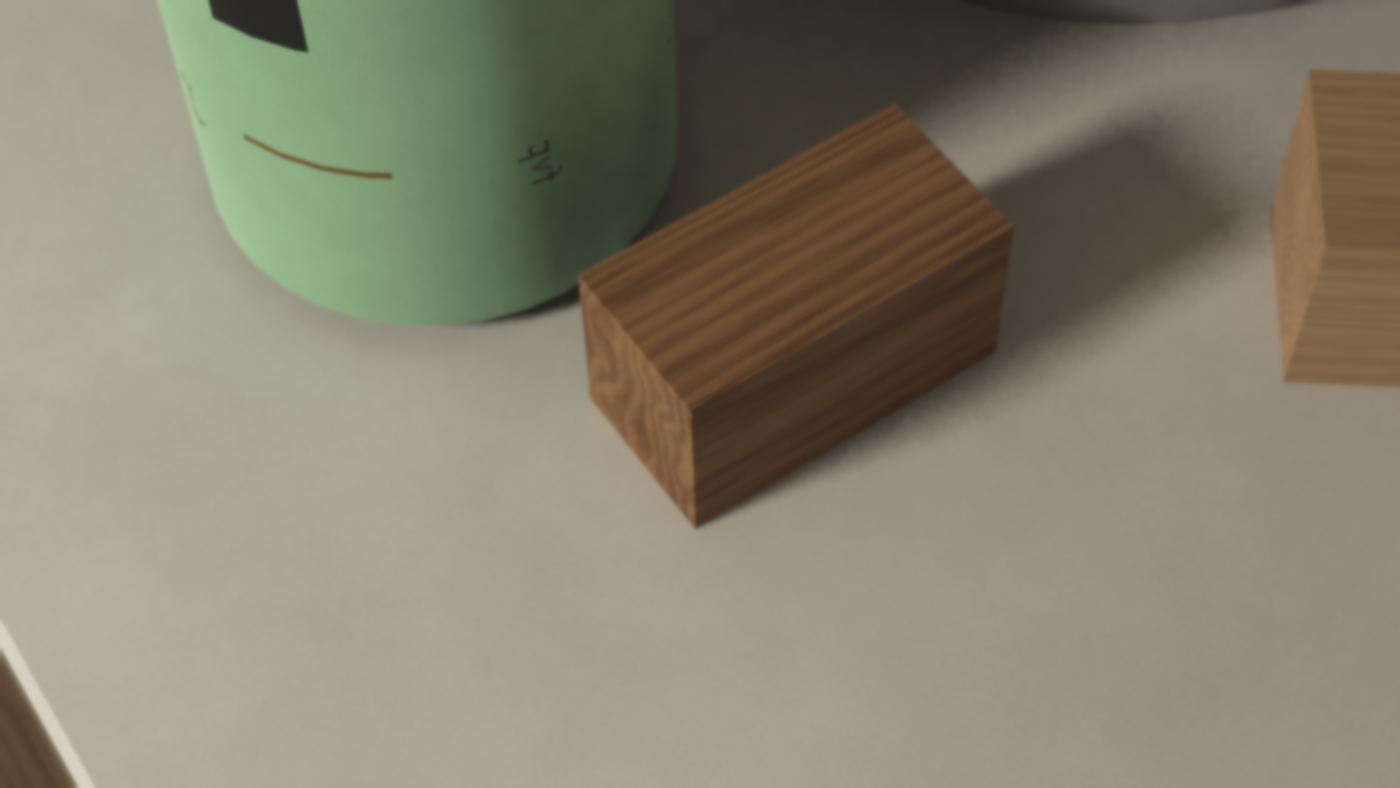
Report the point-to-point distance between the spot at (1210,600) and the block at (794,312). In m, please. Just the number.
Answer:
0.08
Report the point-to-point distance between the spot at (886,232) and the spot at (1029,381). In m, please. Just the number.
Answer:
0.05
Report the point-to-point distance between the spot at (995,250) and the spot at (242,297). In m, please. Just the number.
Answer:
0.14
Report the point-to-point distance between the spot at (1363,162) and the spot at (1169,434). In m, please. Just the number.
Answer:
0.06
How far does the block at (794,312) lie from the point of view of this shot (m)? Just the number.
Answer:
0.40
